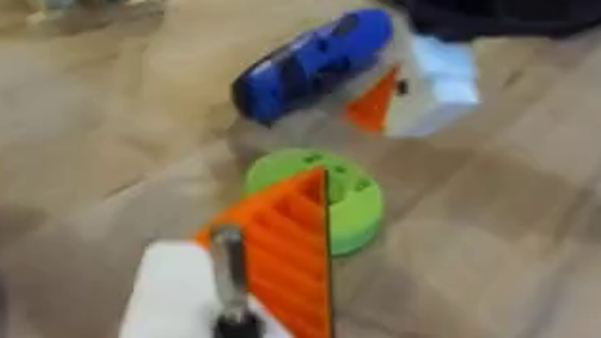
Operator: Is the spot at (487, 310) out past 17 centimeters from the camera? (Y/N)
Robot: Y
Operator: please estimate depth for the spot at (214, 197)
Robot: 44.5 centimeters
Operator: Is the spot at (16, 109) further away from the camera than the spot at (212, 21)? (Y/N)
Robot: N
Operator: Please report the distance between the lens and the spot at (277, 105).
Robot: 52.3 centimeters
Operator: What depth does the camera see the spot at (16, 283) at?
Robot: 36.1 centimeters
